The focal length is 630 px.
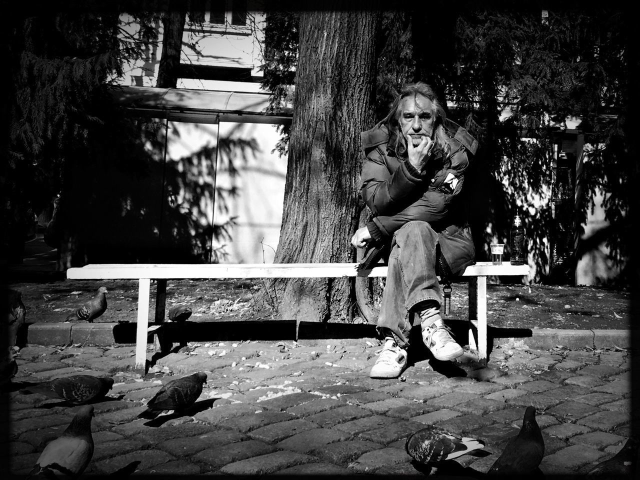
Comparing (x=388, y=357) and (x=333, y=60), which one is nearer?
(x=388, y=357)

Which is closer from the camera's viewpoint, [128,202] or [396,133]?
[396,133]

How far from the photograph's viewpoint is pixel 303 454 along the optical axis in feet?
9.76

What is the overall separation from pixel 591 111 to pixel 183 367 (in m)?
7.36

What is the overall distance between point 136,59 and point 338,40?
166 inches

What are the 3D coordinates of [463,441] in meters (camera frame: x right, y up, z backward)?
(0.62, -0.87, -2.72)

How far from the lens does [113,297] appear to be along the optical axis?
24.0ft

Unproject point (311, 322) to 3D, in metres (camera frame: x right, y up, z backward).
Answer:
(-0.07, -0.73, -5.54)

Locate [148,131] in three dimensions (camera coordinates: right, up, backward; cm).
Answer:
(-281, 178, -1028)

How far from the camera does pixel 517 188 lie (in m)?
10.2

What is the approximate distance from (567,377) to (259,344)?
8.02ft

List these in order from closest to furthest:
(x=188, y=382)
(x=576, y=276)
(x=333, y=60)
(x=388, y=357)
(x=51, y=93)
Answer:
(x=188, y=382)
(x=388, y=357)
(x=333, y=60)
(x=51, y=93)
(x=576, y=276)

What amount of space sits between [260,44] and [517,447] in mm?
8194

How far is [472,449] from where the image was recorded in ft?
8.82

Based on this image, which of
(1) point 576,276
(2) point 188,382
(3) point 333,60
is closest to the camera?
(2) point 188,382

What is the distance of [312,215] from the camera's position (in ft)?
18.6

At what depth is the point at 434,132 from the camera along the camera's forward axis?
469cm

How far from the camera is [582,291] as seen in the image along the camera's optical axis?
8758mm

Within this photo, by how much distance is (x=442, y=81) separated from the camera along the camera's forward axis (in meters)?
8.41

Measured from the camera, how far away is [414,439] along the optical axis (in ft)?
9.00

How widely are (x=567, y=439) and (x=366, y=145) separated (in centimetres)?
255

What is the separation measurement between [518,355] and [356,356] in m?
1.31
